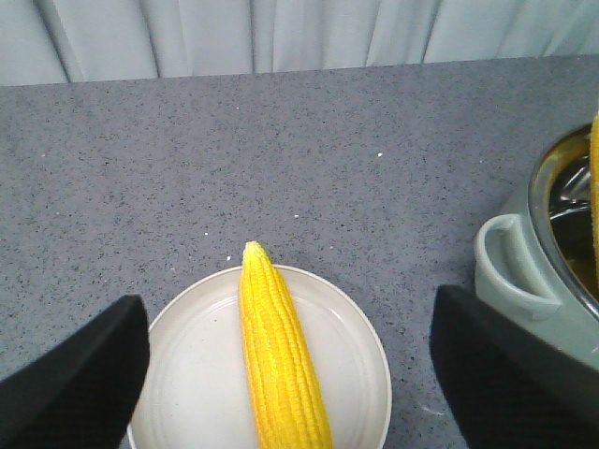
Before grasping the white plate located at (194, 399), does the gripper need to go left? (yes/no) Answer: Yes.
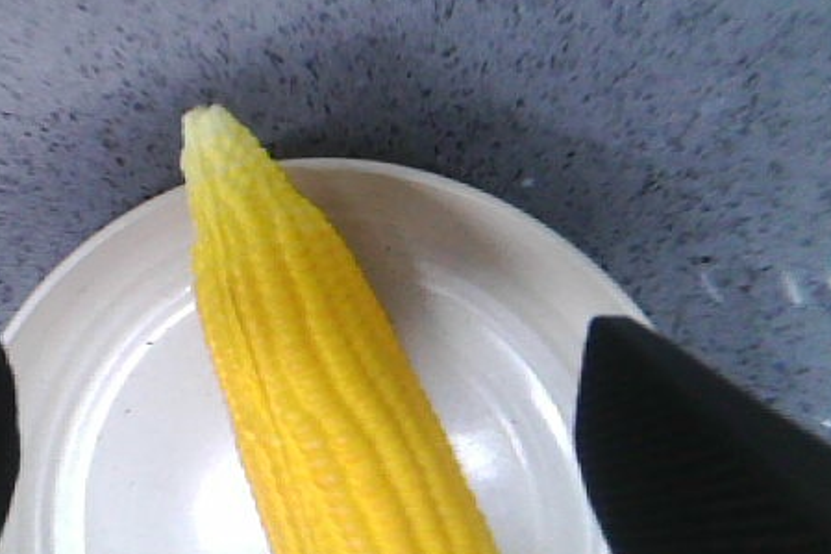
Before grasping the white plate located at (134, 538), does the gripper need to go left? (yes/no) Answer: Yes.
